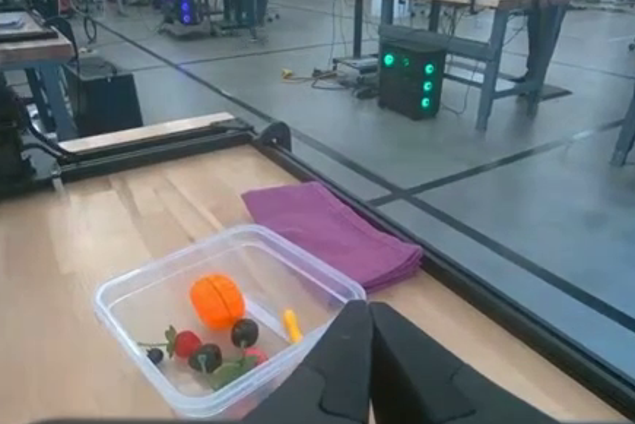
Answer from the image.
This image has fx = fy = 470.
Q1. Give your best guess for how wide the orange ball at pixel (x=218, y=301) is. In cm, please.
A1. about 4.0 cm

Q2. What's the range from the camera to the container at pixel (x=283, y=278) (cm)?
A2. about 45.0 cm

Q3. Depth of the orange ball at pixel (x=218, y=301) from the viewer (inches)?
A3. about 16.2 in

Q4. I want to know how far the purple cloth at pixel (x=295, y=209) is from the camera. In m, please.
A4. about 0.600 m

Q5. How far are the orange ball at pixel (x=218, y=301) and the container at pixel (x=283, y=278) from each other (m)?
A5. about 0.069 m

